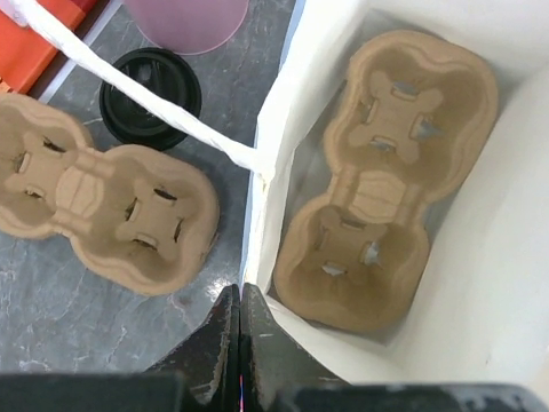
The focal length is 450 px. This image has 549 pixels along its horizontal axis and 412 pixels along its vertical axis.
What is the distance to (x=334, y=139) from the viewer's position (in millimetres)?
286

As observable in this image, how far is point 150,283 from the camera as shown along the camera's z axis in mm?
331

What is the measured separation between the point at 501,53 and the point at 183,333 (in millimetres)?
311

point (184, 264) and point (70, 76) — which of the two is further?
point (70, 76)

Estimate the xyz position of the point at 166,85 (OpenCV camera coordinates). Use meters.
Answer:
(-0.092, -0.102, 0.381)

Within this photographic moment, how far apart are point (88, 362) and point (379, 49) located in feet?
1.126

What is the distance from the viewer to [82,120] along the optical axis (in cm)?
39.5

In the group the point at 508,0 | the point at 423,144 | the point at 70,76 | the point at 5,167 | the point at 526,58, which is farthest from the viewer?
the point at 70,76

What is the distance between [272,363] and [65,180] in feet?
0.997

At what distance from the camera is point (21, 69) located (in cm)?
39.0

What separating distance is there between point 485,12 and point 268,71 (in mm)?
193

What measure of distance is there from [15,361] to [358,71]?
0.377m

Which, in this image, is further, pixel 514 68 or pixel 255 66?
pixel 255 66

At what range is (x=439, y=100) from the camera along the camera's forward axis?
0.287 meters

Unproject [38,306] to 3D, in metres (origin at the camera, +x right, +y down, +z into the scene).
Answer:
(-0.214, 0.090, 0.386)

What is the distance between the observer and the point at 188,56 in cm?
39.8

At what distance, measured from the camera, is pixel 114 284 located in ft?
1.270

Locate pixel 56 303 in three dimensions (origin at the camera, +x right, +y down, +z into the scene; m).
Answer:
(-0.196, 0.088, 0.386)

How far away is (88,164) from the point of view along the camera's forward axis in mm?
337

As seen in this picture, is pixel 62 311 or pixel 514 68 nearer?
pixel 514 68

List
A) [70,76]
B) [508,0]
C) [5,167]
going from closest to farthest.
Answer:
[508,0], [5,167], [70,76]

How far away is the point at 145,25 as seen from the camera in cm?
35.9

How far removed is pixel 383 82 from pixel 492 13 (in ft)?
0.223
